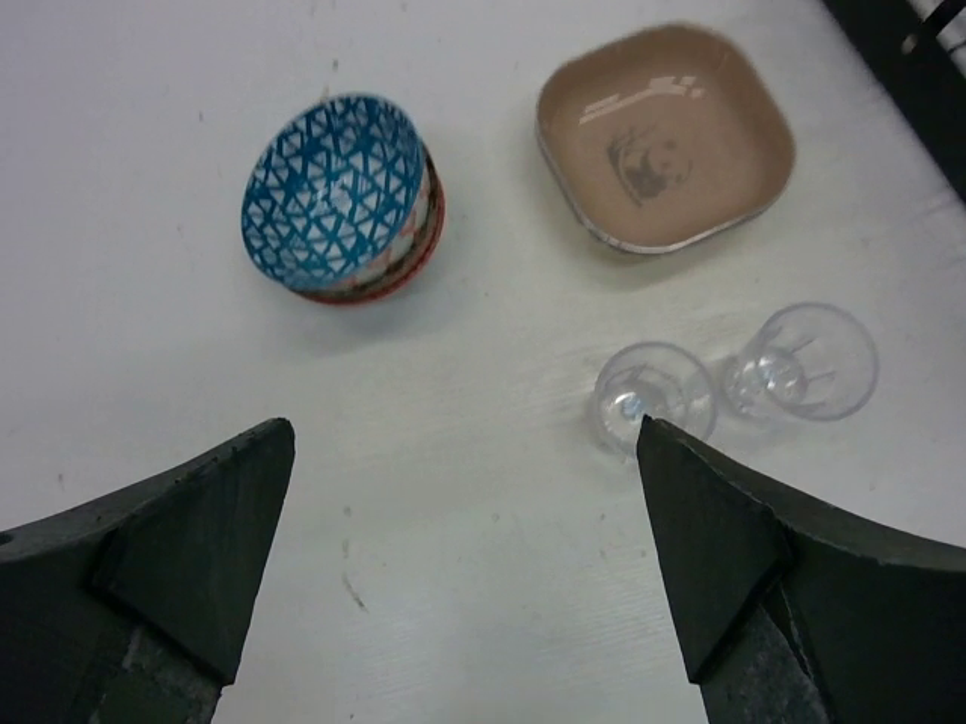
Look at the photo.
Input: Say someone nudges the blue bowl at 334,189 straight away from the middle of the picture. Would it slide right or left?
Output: Left
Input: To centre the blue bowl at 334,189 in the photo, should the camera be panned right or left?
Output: Left
